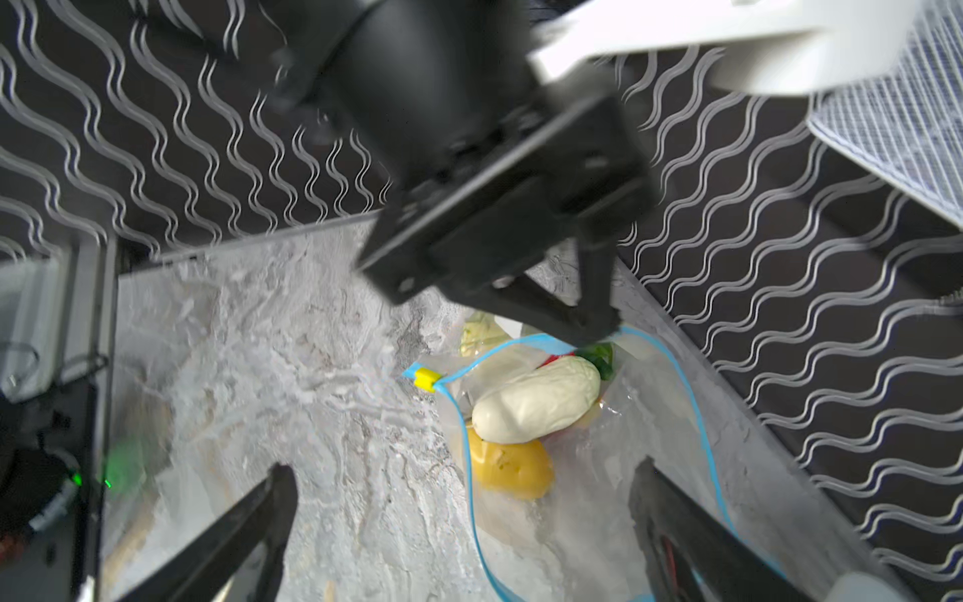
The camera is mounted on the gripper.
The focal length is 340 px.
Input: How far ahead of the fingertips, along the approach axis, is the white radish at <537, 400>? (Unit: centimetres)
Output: 13.5
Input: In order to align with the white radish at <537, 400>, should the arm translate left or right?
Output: right
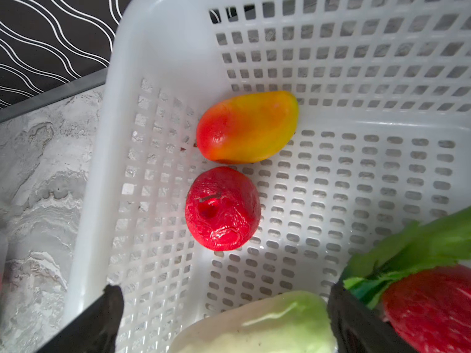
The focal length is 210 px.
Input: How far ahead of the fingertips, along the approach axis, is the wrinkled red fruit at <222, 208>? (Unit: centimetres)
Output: 5.8
